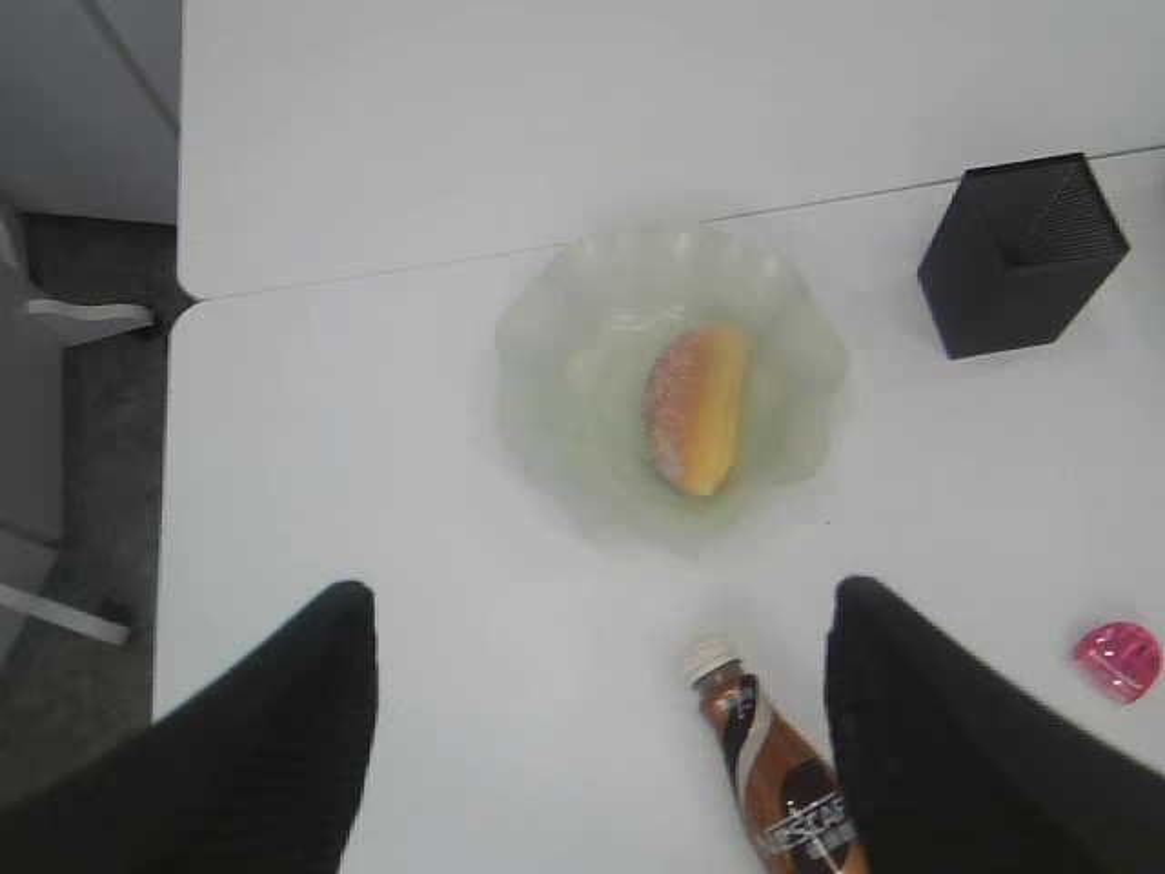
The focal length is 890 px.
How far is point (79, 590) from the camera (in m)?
1.379
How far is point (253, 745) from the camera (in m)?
0.082
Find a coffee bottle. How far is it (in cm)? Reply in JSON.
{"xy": [790, 802], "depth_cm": 44.7}
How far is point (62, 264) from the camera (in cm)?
160.1
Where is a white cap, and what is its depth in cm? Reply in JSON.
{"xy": [710, 654], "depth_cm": 49.6}
